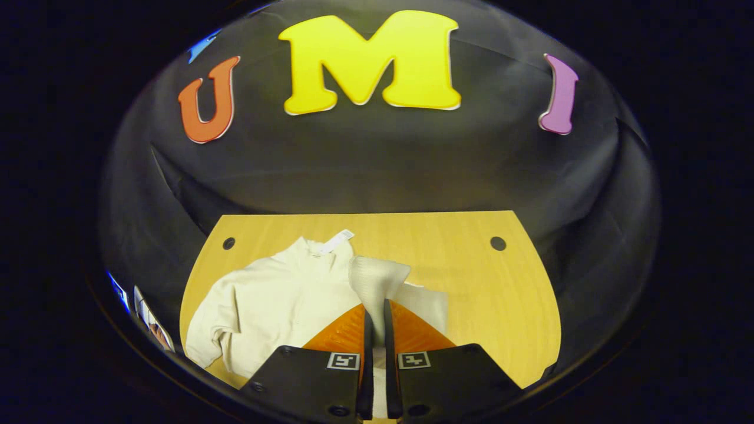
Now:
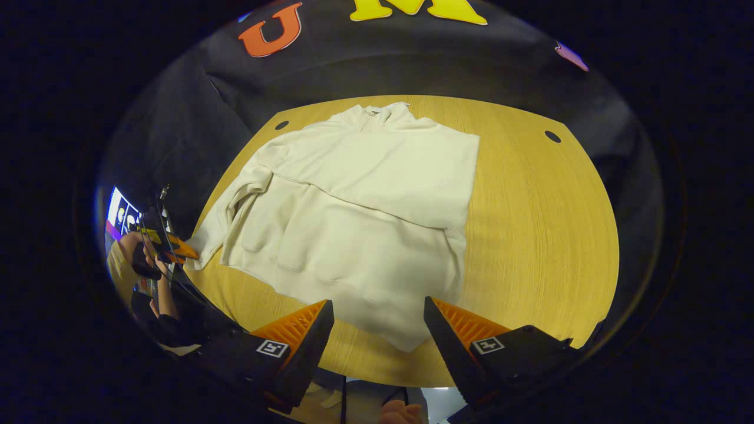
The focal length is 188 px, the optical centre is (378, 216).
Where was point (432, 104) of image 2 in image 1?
[376, 225]
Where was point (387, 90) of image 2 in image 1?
[331, 210]
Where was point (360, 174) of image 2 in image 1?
hidden
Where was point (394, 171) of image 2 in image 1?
hidden
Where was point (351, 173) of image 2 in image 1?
[310, 335]
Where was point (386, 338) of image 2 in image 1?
out of view
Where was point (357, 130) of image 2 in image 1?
[305, 277]
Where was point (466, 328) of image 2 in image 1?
on the gripper
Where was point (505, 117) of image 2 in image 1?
[452, 231]
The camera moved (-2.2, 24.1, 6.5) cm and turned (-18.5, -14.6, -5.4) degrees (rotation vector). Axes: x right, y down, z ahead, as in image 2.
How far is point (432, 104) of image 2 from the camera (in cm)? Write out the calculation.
Match in image 1: (376, 225)
Lens distortion: too large to triangulate
Depth ≈ 44.3 cm
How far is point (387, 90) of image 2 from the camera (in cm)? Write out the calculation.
Match in image 1: (331, 210)
Lens distortion: too large to triangulate
Depth ≈ 49.2 cm
